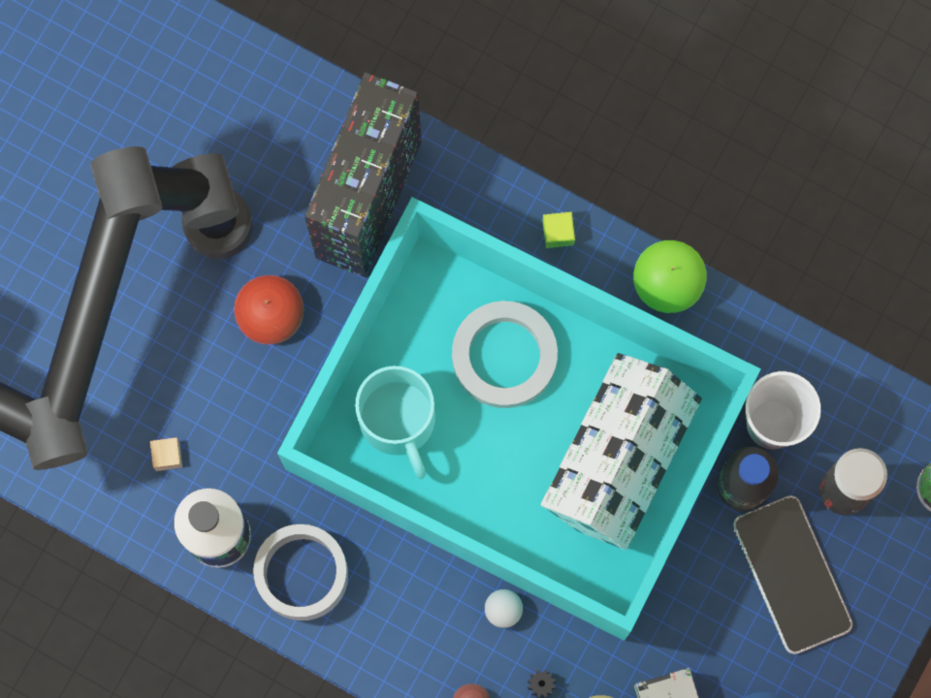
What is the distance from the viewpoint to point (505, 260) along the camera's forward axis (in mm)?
2863

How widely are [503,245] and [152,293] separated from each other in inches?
15.53

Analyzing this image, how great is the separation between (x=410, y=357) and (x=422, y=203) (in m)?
0.184

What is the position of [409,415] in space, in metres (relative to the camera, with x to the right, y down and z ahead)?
(-0.059, 0.070, 2.924)

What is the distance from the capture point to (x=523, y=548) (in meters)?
2.902

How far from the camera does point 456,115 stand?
3739 millimetres

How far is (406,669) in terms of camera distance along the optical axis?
288.3 cm

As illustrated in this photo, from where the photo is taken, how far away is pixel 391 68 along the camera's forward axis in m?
3.751

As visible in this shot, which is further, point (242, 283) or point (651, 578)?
point (242, 283)

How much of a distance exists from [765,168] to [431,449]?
0.981 metres

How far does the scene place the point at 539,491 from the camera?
2.913m

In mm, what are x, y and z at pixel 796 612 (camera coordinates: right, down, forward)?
(346, 275, 2884)

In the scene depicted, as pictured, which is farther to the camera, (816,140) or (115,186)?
(816,140)

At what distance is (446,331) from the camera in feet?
9.660

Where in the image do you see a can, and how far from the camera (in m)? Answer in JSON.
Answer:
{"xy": [852, 482], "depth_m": 2.782}

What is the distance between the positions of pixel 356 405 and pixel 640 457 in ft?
0.975

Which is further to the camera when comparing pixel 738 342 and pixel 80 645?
pixel 80 645

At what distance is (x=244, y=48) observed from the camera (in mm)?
3005
